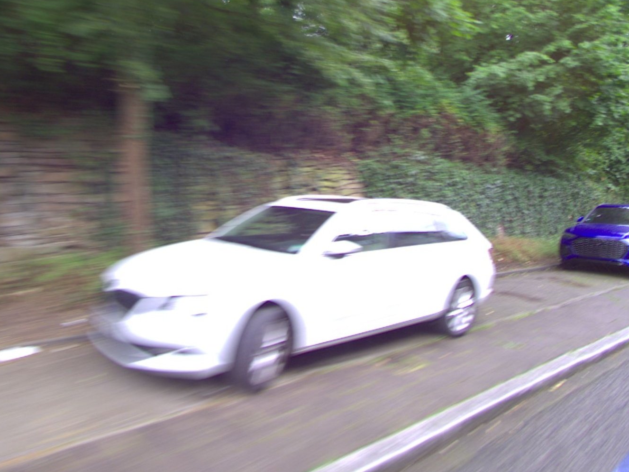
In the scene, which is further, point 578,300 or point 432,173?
point 432,173

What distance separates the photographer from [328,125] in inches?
346

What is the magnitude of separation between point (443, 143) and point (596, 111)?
640cm

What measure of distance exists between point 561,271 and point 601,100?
17.4 ft

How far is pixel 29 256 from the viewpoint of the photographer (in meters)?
5.33

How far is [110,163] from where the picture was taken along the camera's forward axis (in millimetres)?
6160

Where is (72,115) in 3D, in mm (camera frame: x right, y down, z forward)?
(-3193, -1528, 5879)

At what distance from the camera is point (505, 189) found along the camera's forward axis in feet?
44.2

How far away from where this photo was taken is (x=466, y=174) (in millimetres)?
12022

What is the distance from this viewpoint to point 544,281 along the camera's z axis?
9686mm

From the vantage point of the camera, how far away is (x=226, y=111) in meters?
7.60

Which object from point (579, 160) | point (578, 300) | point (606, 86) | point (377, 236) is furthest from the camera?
point (579, 160)

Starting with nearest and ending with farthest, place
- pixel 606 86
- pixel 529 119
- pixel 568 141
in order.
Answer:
pixel 606 86
pixel 529 119
pixel 568 141

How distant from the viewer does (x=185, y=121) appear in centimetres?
676

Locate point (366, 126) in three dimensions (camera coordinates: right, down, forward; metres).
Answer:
(1.03, -2.15, 9.63)

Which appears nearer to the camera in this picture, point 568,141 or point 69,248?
point 69,248

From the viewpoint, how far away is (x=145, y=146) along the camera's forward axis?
6480 millimetres

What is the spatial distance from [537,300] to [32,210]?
7.51 metres

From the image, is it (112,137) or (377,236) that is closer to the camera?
(377,236)

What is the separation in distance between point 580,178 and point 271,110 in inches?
556

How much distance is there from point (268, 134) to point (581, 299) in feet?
20.1

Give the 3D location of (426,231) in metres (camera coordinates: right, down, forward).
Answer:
(1.17, -0.05, 5.10)

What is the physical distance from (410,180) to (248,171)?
4301mm
